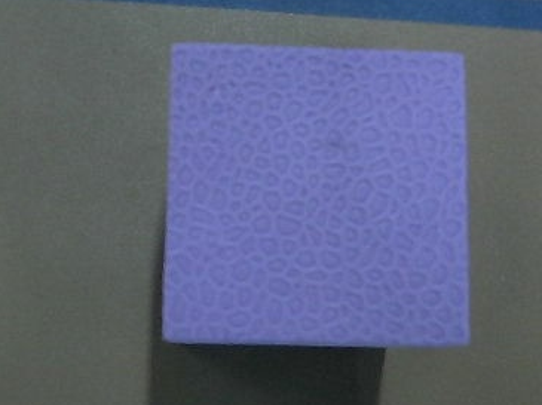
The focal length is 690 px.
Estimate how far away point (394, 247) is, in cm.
13.6
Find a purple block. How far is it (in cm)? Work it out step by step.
Pixel: (317, 201)
Opposite edges: (168, 192), (465, 198)
Span in pixels = √((465 - 168)² + (198 - 192)²) = 297 px
Actual span ≈ 6.0 cm
Distance = focal length × actual span / span in pixels = 690 × 6.0 / 297 = 13.9 cm
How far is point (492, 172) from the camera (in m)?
0.201
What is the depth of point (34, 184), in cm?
19.6
